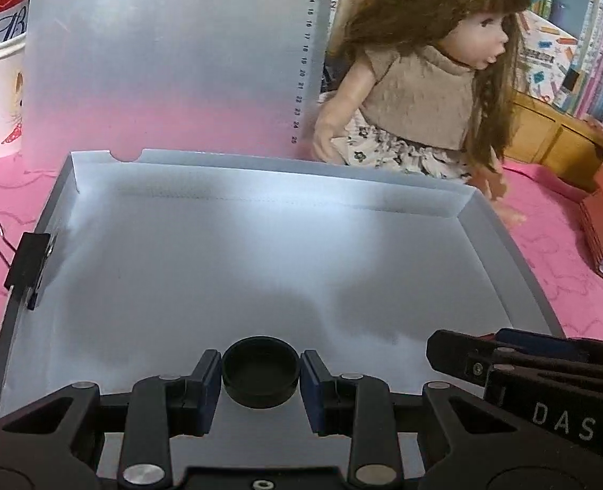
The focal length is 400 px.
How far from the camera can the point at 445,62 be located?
0.27m

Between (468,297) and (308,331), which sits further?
(468,297)

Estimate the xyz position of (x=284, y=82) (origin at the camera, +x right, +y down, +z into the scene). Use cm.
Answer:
(-1.1, -12.4, 28.5)

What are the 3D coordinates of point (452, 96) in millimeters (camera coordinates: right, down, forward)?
(126, -122, 295)

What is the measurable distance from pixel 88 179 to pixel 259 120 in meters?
0.13

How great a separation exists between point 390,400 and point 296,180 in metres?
0.19

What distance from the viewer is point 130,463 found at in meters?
0.06

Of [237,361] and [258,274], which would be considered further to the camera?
[258,274]

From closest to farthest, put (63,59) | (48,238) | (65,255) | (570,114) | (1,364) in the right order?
(1,364) → (48,238) → (65,255) → (63,59) → (570,114)

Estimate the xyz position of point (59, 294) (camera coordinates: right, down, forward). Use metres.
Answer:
(-0.124, 0.025, 0.176)

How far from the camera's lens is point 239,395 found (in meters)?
0.15

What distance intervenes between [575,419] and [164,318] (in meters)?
0.18

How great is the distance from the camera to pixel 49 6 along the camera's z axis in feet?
0.65

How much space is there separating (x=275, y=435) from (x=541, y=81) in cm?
46.8

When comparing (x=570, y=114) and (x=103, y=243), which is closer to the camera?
(x=103, y=243)

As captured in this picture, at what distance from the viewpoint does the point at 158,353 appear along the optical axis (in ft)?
0.57

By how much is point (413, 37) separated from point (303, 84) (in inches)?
3.68

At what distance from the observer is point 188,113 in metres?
0.27

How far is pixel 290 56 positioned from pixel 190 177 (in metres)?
0.12

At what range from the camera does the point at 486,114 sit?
30.5cm

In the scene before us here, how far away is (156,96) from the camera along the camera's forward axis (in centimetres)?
26.0

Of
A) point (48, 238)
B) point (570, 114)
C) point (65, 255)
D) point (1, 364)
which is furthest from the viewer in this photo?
point (570, 114)

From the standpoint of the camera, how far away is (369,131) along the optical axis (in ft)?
1.08
